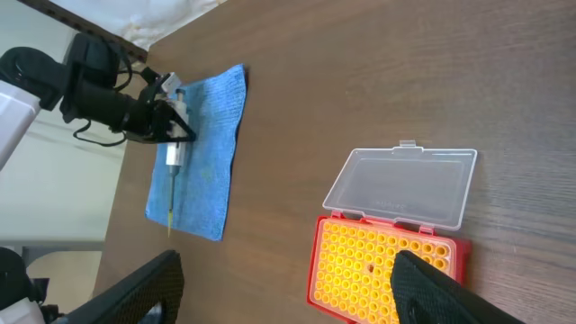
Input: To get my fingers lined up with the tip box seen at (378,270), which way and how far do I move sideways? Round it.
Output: Around 3 inches right.
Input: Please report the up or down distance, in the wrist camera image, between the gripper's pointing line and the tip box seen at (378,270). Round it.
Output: That's 5 inches down, gripper frame.
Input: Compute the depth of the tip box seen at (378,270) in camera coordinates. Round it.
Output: Approximately 10 inches.
